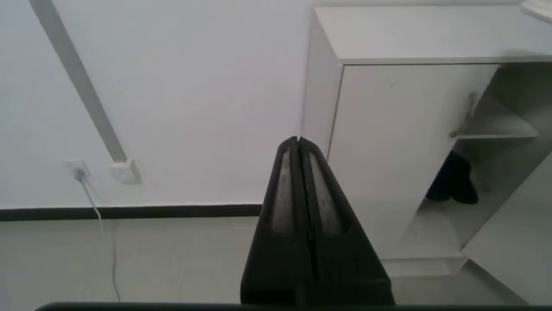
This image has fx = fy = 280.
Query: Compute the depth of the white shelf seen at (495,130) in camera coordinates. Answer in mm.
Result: 610 mm
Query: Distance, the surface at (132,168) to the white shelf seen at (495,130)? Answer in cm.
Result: 95.9 cm
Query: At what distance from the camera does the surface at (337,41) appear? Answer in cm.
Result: 43.5 cm
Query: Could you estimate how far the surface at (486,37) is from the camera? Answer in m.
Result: 0.449 m
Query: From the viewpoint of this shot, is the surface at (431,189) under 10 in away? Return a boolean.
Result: False
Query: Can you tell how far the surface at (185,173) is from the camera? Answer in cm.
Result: 90.9 cm
